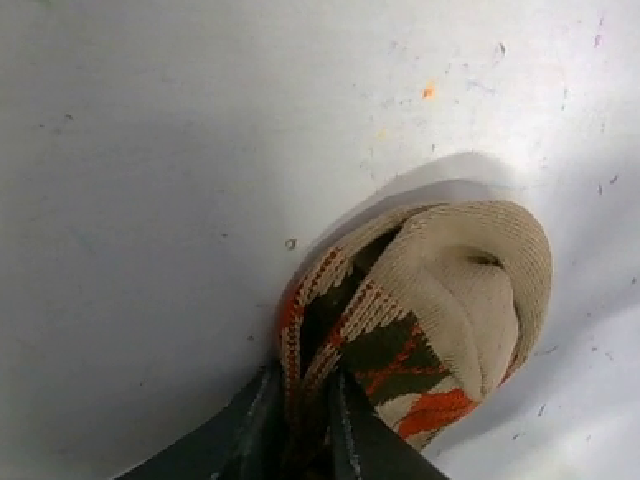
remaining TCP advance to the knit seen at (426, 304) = 1.1 cm
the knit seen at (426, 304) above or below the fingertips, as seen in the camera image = Above
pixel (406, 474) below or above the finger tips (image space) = Below
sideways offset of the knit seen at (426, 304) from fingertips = Right: 2.7 cm
